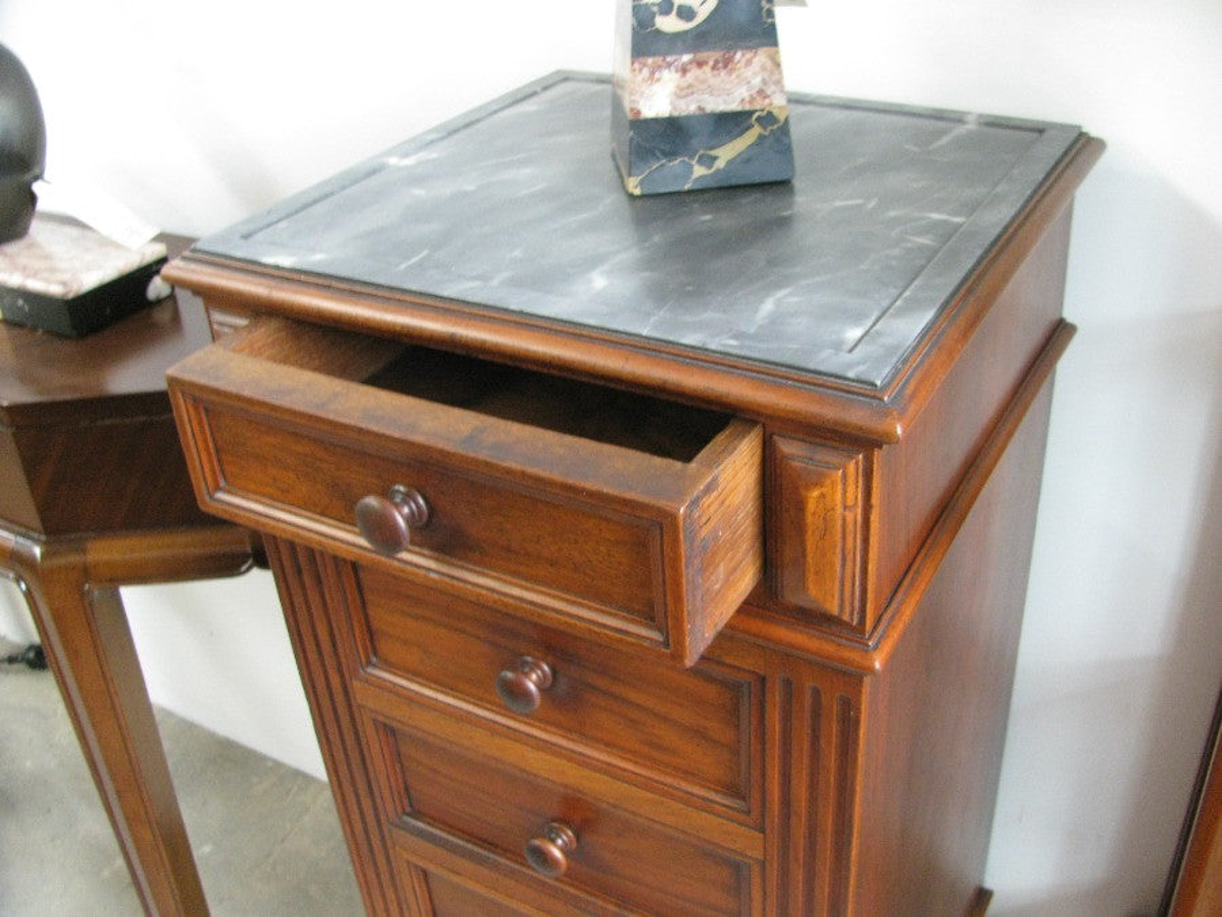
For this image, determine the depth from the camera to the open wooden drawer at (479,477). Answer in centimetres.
105.7
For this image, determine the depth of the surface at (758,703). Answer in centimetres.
116.3
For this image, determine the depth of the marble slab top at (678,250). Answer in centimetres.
117.6
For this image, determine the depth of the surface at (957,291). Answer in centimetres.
109.3
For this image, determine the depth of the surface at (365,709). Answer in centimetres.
136.6
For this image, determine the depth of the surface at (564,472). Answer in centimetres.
101.9
